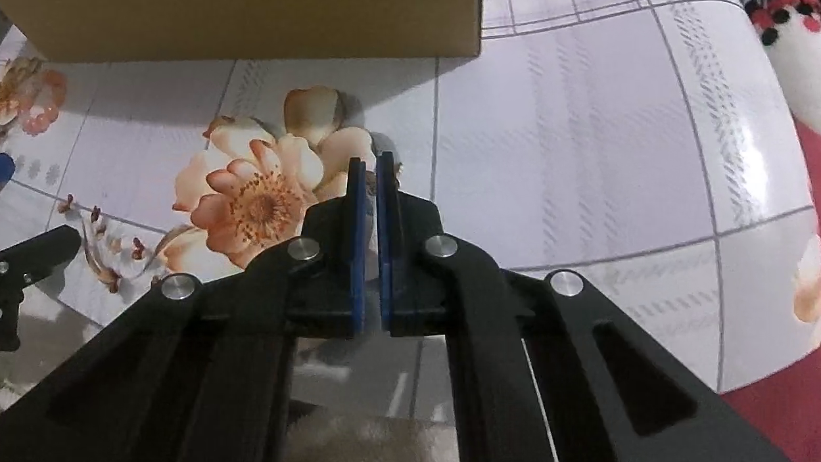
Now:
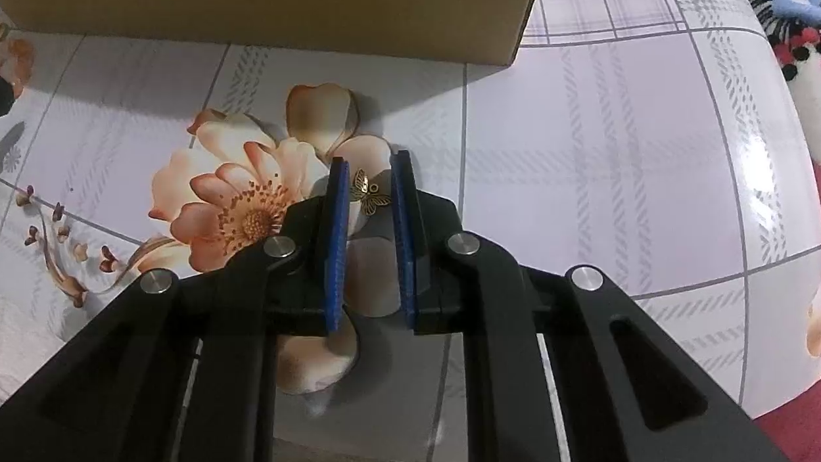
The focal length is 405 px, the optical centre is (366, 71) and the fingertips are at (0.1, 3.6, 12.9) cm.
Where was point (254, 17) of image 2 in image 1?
[251, 34]
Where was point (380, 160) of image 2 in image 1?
[362, 146]
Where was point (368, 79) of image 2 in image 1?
[352, 79]
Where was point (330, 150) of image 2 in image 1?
[321, 142]
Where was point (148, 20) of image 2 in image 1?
[165, 44]
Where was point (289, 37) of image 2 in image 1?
[283, 49]
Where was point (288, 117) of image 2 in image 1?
[285, 118]
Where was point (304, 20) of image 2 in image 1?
[292, 33]
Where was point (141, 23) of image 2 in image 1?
[158, 48]
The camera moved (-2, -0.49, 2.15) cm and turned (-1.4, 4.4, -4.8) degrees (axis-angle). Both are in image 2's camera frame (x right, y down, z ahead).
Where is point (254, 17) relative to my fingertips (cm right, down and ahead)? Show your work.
In image 1: (251, 34)
Lens distortion: small
Without the rotation = (251, 34) rotated by (1.4, -4.4, 4.8) degrees = (220, 12)
Parallax in x = 220 − 254 = -34 px
Pixels from centre = 220 − 366 = -146 px
Depth = (focal length × move right − pixels from centre × move ahead) / parallax = (405 × (-2) − (-146) × 2.15) / (-34) = (-810 − (-313.9)) / (-34) = -496.1 / (-34) = 14.6 cm
Right of the camera ≈ -4.2 cm
Down from the camera ≈ -2.0 cm
Offset = (right, down, depth) − fingertips = (-4.2, -2.0, 14.6) − (0.1, 3.6, 12.9) = (-4.3, -5.6, 1.7) cm
Would closing now pinch that exact spot? no
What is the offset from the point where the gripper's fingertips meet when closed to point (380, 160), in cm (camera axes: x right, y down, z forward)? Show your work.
In image 1: (362, 146)
Lens distortion: small
Without the rotation = (362, 146) rotated by (1.4, -4.4, 4.8) degrees = (325, 134)
Parallax in x = 325 − 380 = -55 px
Pixels from centre = 325 − 366 = -41 px
Depth = (focal length × move right − pixels from centre × move ahead) / parallax = (405 × (-2) − (-41) × 2.15) / (-55) = (-810 − (-88.15)) / (-55) = -721.85 / (-55) = 13.1 cm
Right of the camera = (x − centre x) × depth / focal length = (380 − 366) × 13.1 / 405 = 0.5 cm
Down from the camera = (y − centre y) × depth / focal length = (160 − 71) × 13.1 / 405 = 2.9 cm
Offset = (right, down, depth) − fingertips = (0.5, 2.9, 13.1) − (0.1, 3.6, 12.9) = (0.4, -0.7, 0.2) cm
Would closing now pinch that exact spot? yes
